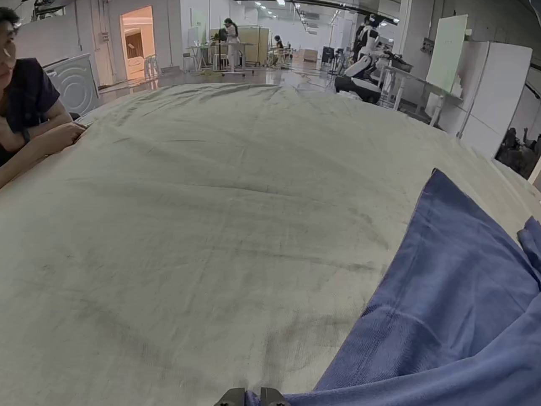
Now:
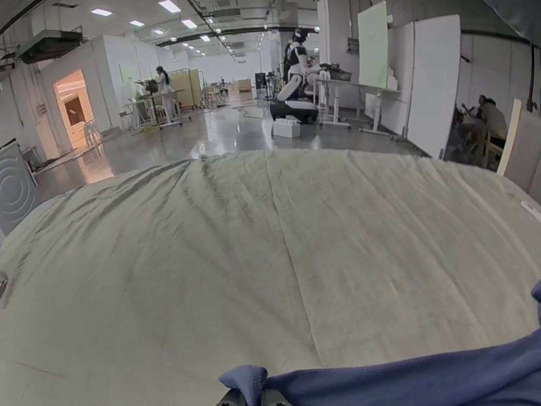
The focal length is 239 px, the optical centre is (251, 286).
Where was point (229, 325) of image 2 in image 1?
[343, 144]
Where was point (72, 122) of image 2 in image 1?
[130, 55]
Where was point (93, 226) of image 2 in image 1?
[209, 98]
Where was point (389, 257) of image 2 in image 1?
[435, 160]
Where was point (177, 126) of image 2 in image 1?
[239, 76]
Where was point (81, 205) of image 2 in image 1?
[187, 91]
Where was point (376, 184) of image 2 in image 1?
[428, 135]
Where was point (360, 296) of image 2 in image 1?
[418, 162]
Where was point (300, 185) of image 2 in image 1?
[376, 116]
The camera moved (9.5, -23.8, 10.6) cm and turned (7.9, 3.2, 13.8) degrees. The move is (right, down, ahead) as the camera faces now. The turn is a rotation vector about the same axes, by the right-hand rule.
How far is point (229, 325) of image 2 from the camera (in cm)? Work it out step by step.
Match in image 1: (343, 144)
Lens distortion: too large to triangulate
Estimated depth ≈ 23.7 cm
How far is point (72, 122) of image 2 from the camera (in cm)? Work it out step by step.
Match in image 1: (130, 55)
Lens distortion: too large to triangulate
Estimated depth ≈ 414.6 cm
